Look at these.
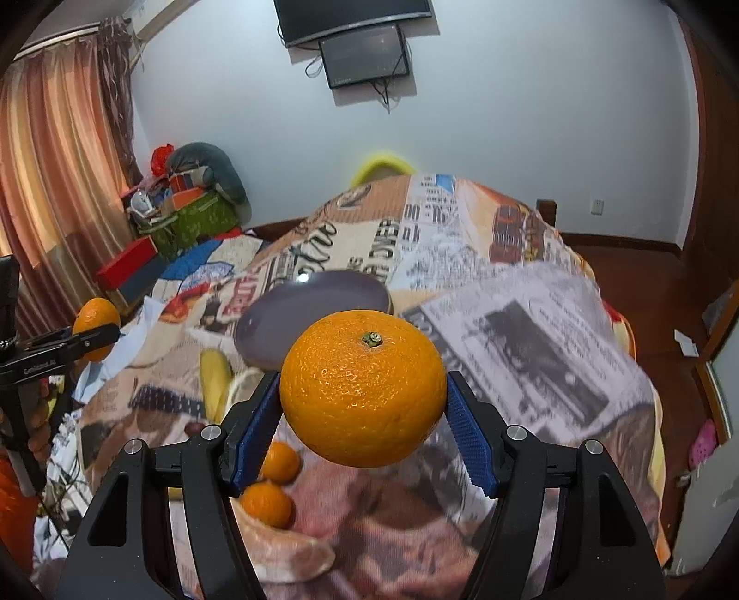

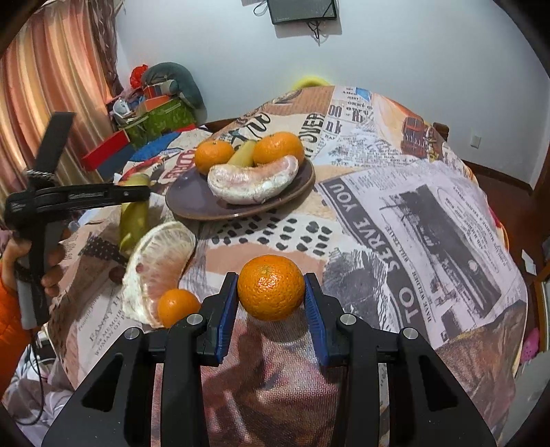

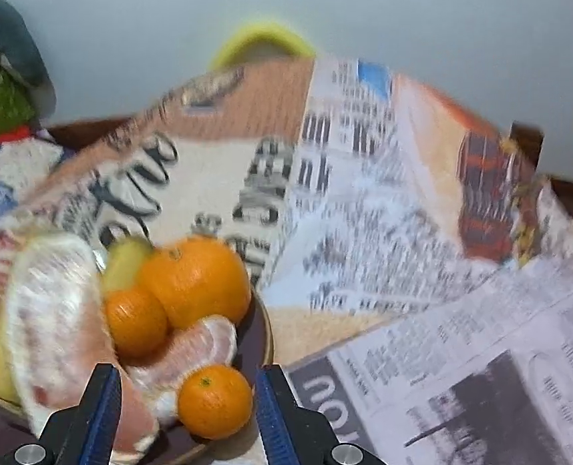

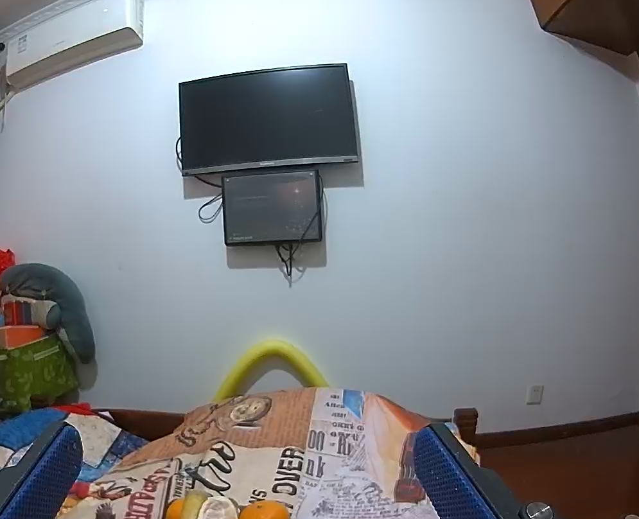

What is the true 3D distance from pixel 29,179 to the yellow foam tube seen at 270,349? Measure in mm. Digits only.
1546

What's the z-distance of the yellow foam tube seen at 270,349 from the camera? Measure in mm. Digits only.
1619

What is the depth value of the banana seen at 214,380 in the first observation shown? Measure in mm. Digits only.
254

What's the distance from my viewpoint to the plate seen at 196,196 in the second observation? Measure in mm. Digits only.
268

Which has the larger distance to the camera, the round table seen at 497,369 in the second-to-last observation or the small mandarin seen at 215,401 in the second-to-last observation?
round table

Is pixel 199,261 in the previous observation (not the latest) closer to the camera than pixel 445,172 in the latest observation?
Yes

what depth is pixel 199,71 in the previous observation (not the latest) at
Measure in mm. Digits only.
1371

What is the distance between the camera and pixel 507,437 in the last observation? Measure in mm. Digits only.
1639

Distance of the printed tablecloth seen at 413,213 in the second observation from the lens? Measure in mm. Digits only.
190

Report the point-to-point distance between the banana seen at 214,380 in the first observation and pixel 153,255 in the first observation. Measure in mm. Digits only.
1064

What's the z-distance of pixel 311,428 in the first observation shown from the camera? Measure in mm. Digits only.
87

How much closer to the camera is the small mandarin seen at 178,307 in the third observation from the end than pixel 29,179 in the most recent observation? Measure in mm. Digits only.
1532

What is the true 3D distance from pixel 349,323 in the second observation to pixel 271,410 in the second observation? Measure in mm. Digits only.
83

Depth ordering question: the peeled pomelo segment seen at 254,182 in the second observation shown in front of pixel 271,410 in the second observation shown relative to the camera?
No

